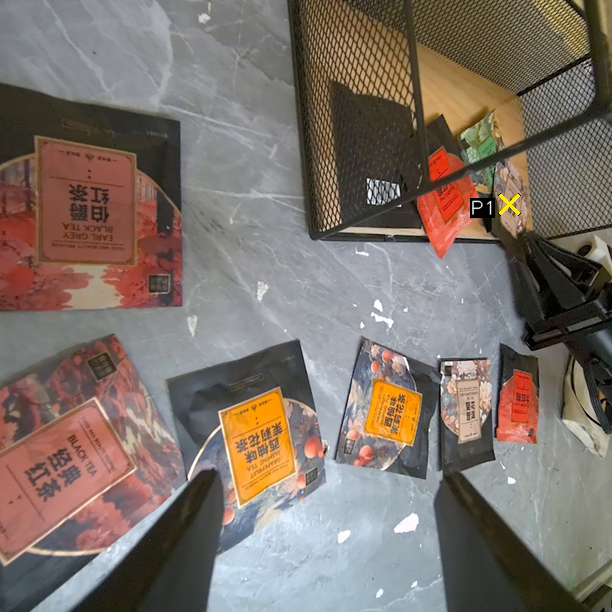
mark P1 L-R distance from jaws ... right 190 mm
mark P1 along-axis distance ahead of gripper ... 289 mm
